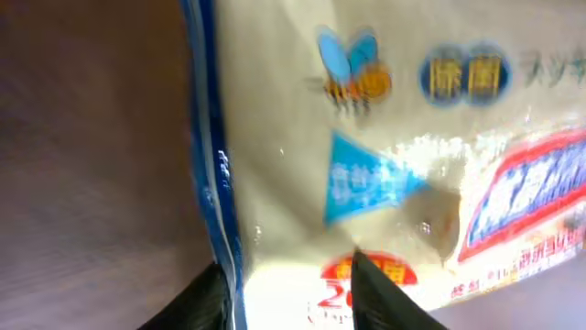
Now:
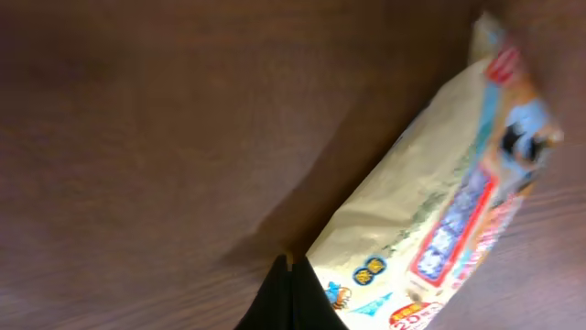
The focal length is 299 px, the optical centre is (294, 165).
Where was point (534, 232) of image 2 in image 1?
out of view
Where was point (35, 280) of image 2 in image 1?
out of view
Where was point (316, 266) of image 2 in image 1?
[383, 237]
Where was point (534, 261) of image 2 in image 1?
out of view
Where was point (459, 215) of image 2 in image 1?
out of view
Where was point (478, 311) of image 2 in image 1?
[552, 300]
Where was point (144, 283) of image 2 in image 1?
[89, 257]
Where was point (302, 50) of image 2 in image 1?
out of view
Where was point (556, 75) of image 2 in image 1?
out of view
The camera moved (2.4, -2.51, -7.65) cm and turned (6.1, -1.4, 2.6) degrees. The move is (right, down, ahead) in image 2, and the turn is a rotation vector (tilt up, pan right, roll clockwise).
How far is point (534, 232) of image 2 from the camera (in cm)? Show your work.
Same point in image 1: out of view, so can't triangulate
Estimated depth ≈ 27.0 cm
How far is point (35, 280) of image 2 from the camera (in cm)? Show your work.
Same point in image 1: out of view, so can't triangulate
Estimated depth ≈ 15.2 cm
